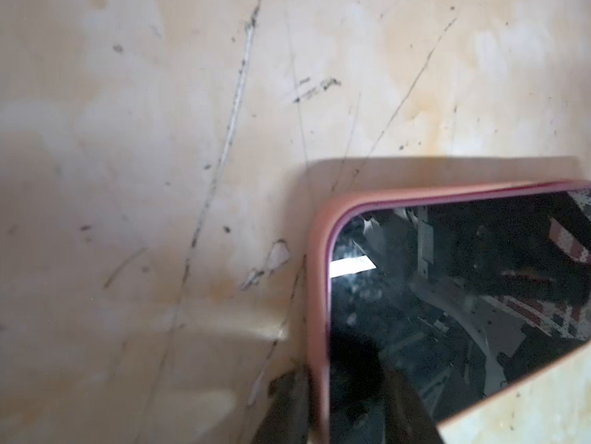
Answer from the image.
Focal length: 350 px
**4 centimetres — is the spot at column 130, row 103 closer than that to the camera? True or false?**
false

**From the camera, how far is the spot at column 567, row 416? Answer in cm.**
16.3 centimetres

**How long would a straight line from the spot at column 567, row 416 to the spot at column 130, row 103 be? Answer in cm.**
22.2 centimetres

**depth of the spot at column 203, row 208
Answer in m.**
0.089 metres

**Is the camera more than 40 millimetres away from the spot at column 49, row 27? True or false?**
true

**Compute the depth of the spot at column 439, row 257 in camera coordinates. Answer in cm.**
10.3 centimetres

